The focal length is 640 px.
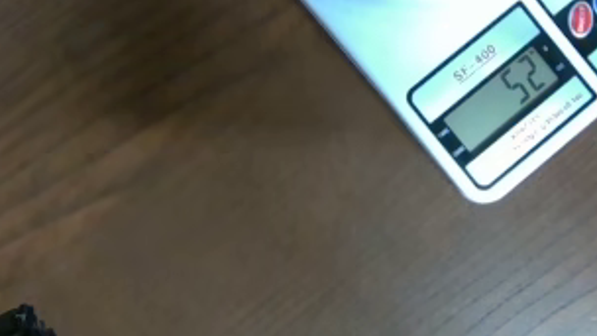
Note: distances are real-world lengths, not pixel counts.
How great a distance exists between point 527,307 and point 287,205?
12.0 centimetres

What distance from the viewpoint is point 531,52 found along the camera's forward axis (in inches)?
10.82

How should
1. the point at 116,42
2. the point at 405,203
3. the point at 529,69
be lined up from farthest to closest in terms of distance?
1. the point at 116,42
2. the point at 405,203
3. the point at 529,69

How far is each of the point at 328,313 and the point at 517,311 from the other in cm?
8.6

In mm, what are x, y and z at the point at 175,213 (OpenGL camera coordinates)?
(-57, -21, -310)

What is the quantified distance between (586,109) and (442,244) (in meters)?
0.09

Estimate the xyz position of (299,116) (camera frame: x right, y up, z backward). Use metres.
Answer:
(0.001, 0.025, -0.306)

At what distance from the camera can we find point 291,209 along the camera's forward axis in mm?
303

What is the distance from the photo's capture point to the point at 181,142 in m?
0.31

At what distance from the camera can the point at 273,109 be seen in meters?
0.31

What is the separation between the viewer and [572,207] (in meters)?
0.29

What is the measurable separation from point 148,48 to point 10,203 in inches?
3.88

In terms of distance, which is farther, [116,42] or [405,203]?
[116,42]

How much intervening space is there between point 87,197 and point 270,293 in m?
0.10

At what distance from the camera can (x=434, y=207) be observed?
0.29 m

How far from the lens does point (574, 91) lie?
27.5 centimetres

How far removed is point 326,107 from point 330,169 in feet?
0.10

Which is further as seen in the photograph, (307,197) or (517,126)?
(307,197)

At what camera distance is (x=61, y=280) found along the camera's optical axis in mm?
314

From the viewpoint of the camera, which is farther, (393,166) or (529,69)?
(393,166)

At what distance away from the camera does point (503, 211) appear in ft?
0.95

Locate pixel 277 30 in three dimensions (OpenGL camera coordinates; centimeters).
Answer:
(-0.9, 6.7, -31.0)

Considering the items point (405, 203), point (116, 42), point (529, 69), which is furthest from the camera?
point (116, 42)
